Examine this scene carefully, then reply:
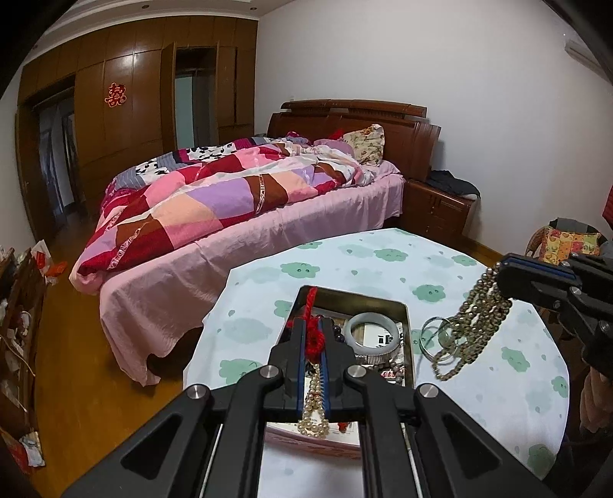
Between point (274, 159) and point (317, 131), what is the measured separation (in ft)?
3.513

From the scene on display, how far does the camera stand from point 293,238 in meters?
1.015

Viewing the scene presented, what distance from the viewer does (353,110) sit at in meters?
1.831

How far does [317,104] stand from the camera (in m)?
2.062

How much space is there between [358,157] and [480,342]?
5.744 ft

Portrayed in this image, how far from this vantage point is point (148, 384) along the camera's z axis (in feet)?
2.305

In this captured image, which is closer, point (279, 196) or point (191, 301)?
point (191, 301)

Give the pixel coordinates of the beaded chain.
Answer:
[475, 326]

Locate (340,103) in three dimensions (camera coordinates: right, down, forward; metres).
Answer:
(0.304, -1.548, 1.883)

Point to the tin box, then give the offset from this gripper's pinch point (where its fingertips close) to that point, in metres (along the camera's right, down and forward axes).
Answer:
(404, 306), offset (0.125, 0.021, 0.161)

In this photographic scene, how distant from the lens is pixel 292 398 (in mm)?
70

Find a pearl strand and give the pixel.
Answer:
(314, 413)

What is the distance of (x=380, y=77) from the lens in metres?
1.578

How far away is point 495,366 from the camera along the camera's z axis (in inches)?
9.35

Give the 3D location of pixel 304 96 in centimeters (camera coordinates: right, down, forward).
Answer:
(-6.2, -197.3, 227.5)

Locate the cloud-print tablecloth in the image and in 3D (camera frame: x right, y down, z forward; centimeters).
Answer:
(383, 261), at (14.4, -0.6, 44.3)

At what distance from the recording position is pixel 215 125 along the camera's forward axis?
8.551 ft

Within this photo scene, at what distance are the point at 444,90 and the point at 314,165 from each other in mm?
1321

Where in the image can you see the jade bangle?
(369, 327)

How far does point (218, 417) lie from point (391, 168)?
74.78 inches

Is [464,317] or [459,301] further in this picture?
[459,301]

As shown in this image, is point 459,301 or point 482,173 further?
point 482,173

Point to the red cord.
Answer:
[312, 329]
